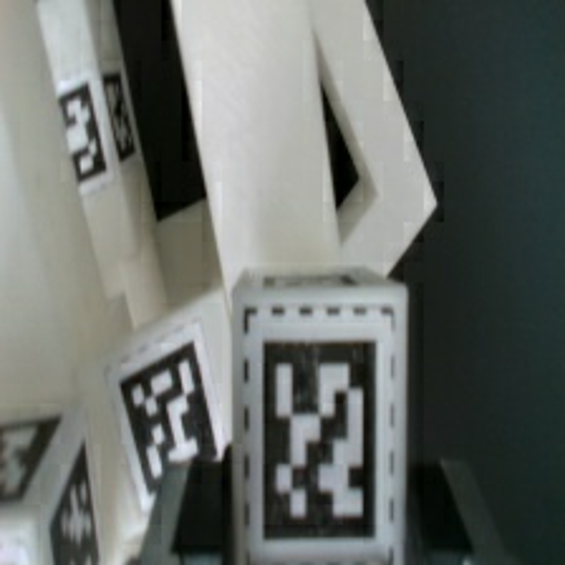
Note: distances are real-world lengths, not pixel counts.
1. Between the point at (200, 374) and the point at (54, 450), what's the distance?
3.4 cm.
2. Tell me the distance from the viewpoint to the point at (374, 71).
16.7 cm.
3. How far back from the lens is the point at (54, 450)?
8.7 cm.
4. does the camera sit more than 20 cm from the point at (303, 127)
No.
5. Work out how far the point at (200, 374) is from the camera's viewpoint.
10.6 cm.
6. the point at (485, 92) or the point at (36, 394) nearer to camera
The point at (36, 394).
7. What's the camera's distance to the point at (278, 122)?
9.8 cm.
